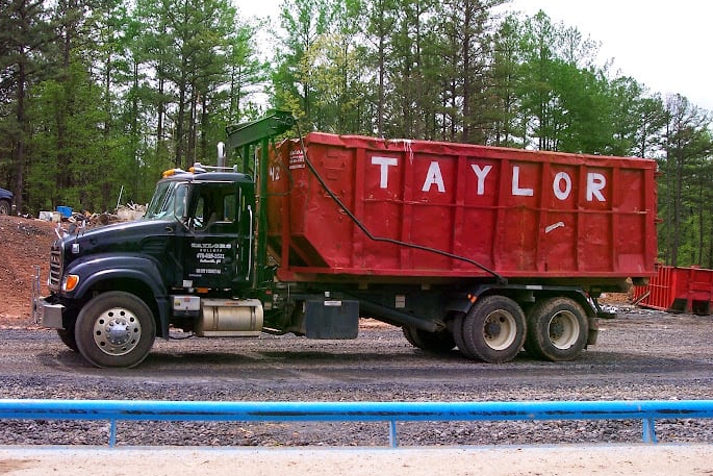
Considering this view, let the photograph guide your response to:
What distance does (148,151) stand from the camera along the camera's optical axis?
49.3 m

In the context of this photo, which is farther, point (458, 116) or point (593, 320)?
point (458, 116)

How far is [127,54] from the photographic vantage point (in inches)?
2023

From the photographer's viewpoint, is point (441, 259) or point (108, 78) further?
point (108, 78)

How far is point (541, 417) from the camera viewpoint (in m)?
6.08

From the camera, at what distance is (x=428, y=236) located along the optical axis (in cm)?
1170

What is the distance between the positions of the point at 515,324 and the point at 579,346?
1.25 meters

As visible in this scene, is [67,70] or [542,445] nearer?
[542,445]

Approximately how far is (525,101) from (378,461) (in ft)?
152

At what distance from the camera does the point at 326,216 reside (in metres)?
11.0

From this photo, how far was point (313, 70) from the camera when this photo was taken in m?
46.5

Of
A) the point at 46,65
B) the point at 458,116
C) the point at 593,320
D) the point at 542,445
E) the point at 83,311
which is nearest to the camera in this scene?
the point at 542,445

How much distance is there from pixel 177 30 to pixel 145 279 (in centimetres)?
3626

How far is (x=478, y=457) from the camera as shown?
237 inches

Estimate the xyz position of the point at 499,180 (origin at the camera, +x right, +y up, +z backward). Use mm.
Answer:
(2183, 878, -12079)

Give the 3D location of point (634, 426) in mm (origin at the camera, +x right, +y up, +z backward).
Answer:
(2711, -1838, -7760)

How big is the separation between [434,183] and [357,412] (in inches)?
247

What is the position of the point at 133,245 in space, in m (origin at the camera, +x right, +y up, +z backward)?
(-3.03, -0.10, -10.63)

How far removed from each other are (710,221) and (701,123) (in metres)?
9.92

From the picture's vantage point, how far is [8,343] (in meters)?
12.4

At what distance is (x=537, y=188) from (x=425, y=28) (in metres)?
31.3

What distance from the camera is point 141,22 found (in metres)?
48.2

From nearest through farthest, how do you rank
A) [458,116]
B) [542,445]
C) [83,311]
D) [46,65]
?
[542,445], [83,311], [458,116], [46,65]
